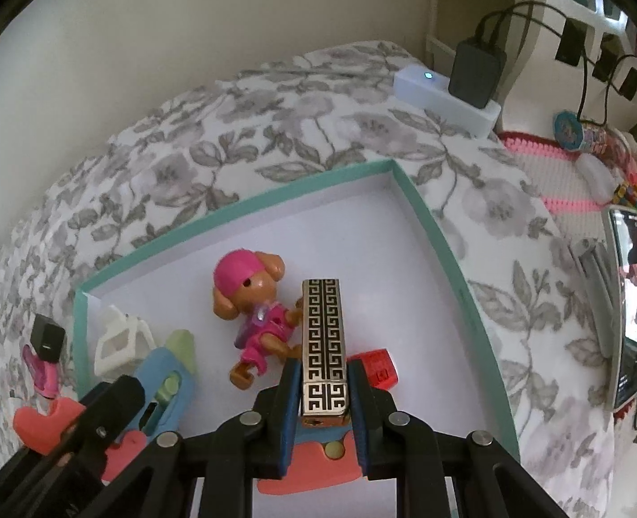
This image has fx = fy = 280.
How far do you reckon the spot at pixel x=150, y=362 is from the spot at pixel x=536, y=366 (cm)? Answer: 25.1 cm or so.
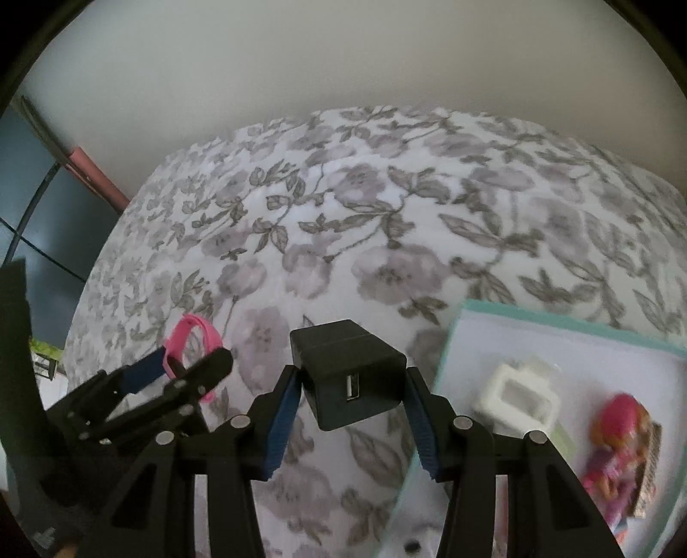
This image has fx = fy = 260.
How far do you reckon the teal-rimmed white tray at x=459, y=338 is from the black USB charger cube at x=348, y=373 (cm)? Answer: 11.4 cm or so.
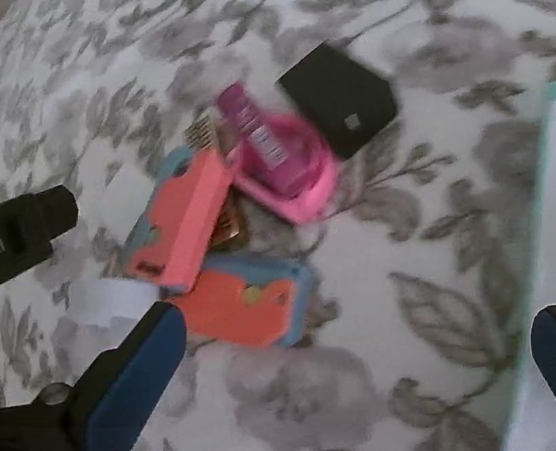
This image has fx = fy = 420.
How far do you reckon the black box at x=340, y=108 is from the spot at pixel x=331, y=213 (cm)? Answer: 5.2 cm or so.
